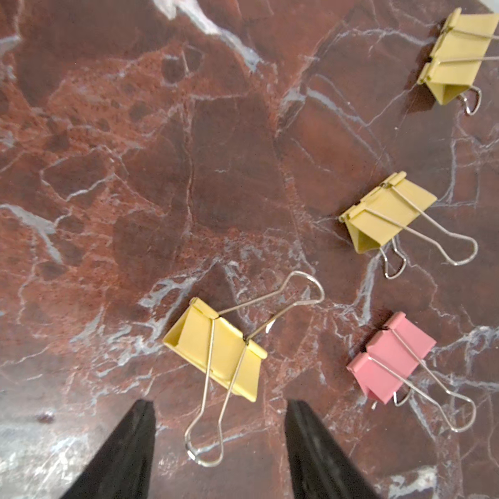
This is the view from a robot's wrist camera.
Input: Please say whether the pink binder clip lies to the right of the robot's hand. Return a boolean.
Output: True
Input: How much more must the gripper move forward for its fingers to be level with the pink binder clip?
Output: Around 7.2cm
